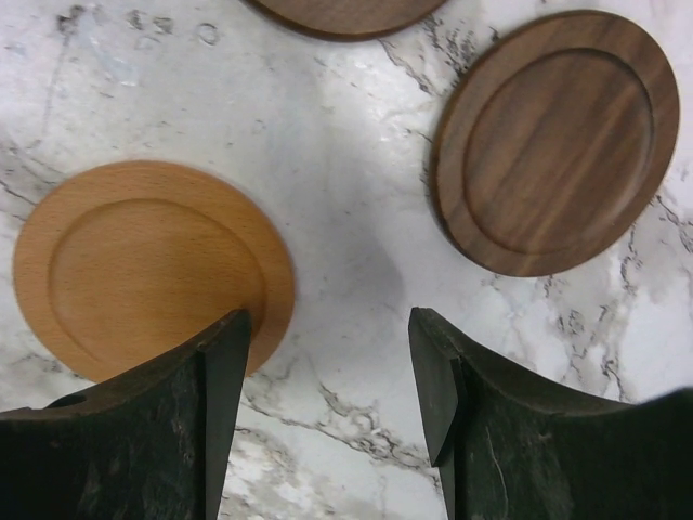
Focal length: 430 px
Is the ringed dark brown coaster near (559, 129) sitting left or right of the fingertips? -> In this image, the ringed dark brown coaster near (559, 129) sits on the gripper's right.
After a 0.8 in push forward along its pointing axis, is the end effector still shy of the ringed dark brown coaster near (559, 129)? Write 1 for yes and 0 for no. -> 1
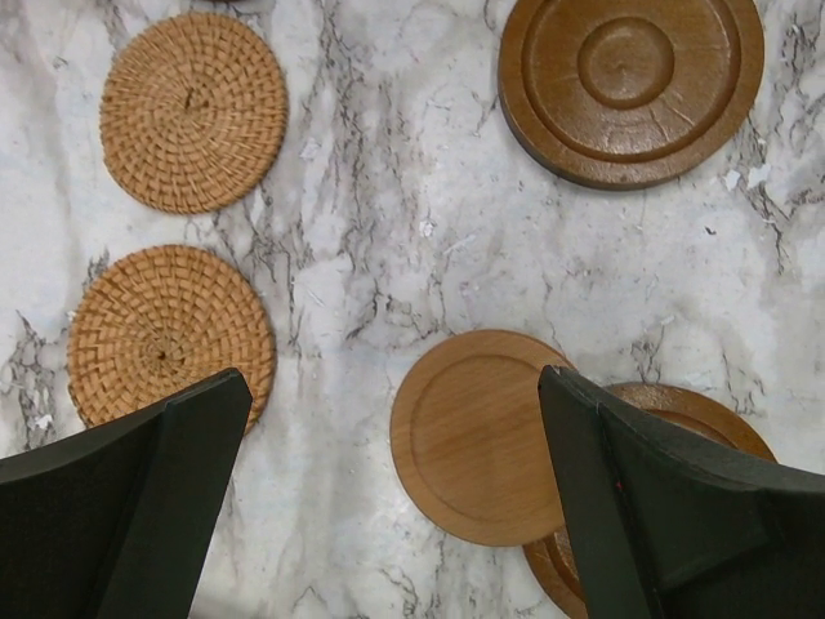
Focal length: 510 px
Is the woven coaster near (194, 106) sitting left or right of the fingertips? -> In this image, the woven coaster near (194, 106) sits on the gripper's left.
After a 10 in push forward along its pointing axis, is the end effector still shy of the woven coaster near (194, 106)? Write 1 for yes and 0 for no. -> 0
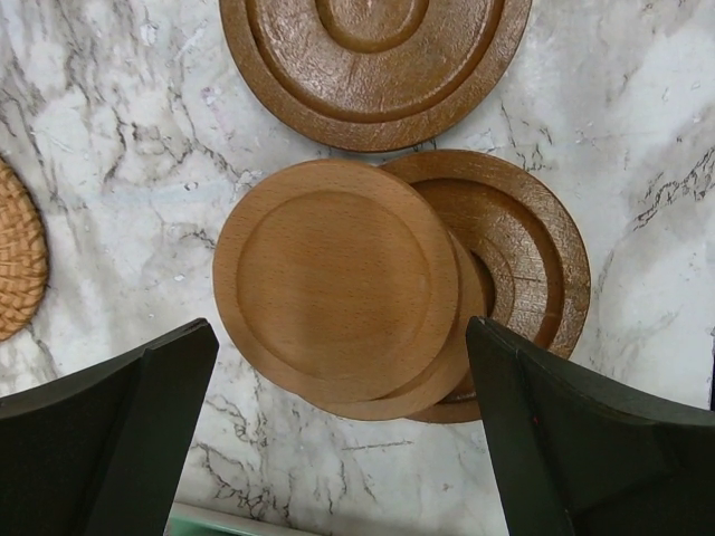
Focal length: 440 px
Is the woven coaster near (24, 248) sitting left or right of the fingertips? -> In this image, the woven coaster near (24, 248) sits on the gripper's left.
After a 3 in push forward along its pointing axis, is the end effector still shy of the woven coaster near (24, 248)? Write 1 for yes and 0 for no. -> 0
